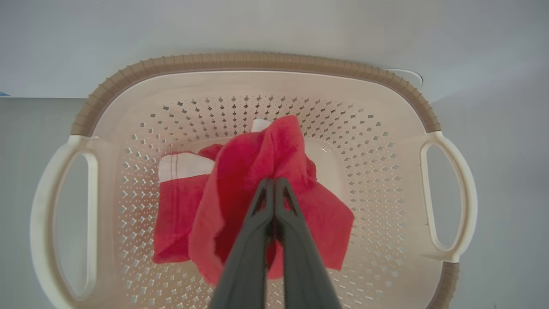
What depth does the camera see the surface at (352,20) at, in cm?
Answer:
15 cm.
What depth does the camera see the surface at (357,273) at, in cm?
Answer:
20 cm.
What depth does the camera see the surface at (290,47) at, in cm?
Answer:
17 cm.
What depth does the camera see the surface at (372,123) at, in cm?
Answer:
20 cm.
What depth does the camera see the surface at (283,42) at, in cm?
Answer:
17 cm.
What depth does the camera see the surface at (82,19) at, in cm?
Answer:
13 cm.
